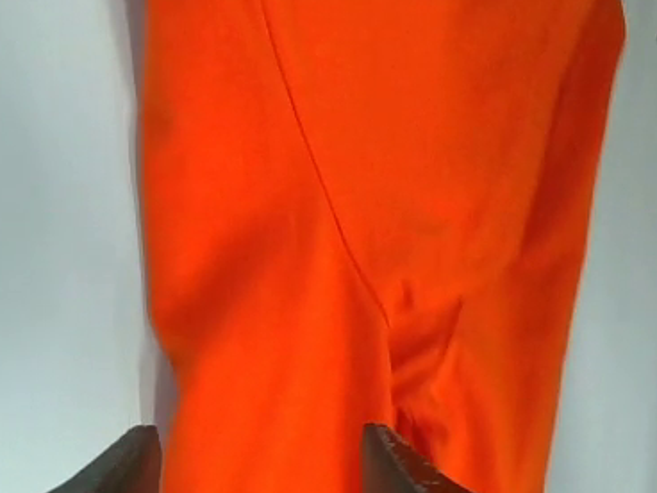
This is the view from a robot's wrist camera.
(1) Are the gripper fingertips closer than 20 centimeters to the orange cloth at <375, 104>? Yes or no?
Solution: Yes.
